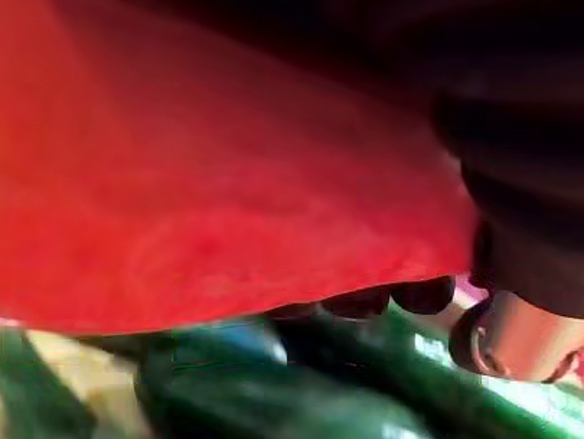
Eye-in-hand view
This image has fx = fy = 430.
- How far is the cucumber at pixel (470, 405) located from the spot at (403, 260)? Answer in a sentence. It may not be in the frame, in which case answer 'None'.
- The direct distance between the cucumber at pixel (470, 405) and the spot at (403, 260) works out to 3.8 inches.
